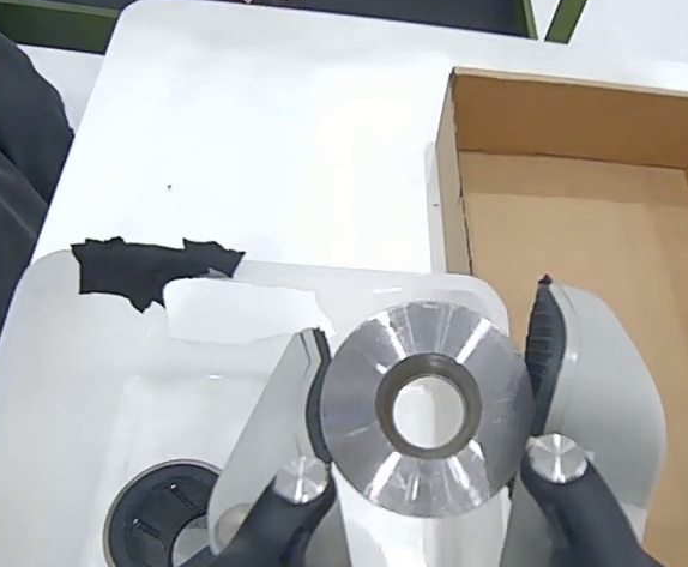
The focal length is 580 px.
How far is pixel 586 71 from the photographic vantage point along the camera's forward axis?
489 millimetres

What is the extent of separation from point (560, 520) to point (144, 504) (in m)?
0.196

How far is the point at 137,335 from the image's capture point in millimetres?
301

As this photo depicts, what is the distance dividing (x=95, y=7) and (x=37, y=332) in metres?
0.590

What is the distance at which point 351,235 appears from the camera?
390 millimetres

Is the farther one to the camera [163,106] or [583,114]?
[163,106]

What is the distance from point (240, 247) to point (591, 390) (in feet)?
1.018

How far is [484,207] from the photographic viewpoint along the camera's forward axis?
40.1 centimetres

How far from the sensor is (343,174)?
419 millimetres

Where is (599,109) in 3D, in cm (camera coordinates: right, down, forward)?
(17.9, -12.6, 39.1)

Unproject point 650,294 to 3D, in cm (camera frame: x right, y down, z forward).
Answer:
(20.6, 0.6, 36.3)

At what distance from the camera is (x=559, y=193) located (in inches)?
16.13

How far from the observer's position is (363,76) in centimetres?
47.4

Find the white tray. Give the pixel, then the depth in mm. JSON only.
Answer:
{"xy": [88, 397], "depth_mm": 318}

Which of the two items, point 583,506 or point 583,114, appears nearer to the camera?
point 583,506

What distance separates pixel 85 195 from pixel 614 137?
1.204 ft

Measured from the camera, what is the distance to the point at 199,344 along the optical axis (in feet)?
1.007

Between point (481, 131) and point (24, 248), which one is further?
point (24, 248)

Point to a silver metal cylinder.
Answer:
(427, 411)
